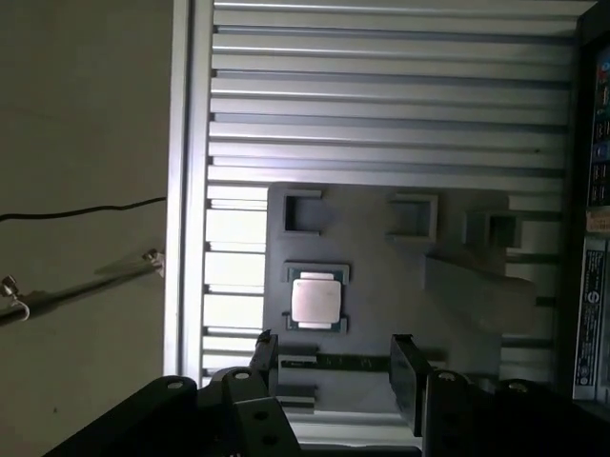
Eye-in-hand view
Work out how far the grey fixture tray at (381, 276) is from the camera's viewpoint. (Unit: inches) Estimated at 13.4 inches.
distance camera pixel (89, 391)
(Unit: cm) I'd say 120.0 centimetres.
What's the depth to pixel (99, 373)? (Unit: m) 1.194 metres or so.
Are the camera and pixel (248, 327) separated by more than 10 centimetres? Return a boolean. True
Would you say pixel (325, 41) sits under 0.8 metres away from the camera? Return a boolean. True
